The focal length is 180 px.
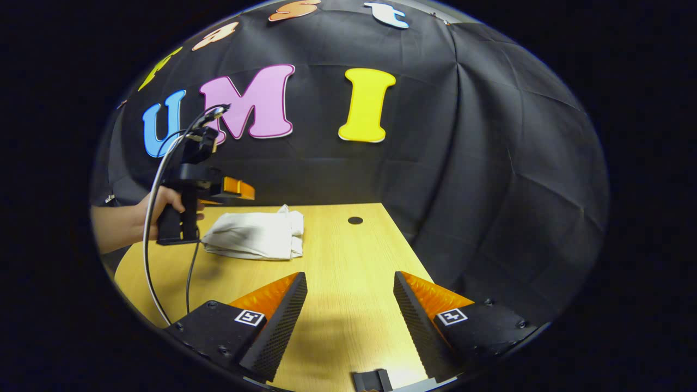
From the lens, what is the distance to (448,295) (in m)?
0.090

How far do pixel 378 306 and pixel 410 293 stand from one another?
0.238 meters

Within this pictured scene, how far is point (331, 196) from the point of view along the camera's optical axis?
0.640 m

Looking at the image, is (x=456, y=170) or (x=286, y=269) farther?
(x=456, y=170)

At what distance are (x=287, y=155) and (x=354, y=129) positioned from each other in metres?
0.237

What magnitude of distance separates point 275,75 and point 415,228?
2.816ft

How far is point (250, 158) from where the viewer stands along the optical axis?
0.507 meters

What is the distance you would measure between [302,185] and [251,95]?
410 millimetres

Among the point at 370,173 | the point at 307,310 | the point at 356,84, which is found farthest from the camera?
the point at 370,173

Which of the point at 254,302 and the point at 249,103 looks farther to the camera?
the point at 249,103

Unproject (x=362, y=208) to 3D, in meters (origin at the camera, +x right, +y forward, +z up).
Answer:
(0.051, 0.656, -0.034)

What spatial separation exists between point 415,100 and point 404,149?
21.5cm

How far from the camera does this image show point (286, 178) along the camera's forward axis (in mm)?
574

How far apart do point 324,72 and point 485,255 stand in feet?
3.113

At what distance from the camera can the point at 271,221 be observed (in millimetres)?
490

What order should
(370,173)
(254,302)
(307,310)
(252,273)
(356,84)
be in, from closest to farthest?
(254,302)
(307,310)
(252,273)
(356,84)
(370,173)

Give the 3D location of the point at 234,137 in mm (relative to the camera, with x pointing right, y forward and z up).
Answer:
(-382, 451, 236)

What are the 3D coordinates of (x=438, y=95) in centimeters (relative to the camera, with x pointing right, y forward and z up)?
(33.3, 48.0, 45.0)

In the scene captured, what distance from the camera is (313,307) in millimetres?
273

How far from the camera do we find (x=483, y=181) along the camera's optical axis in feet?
1.615

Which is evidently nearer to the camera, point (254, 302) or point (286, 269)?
point (254, 302)

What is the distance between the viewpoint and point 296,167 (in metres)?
0.559

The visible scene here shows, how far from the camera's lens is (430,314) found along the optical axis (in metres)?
0.073
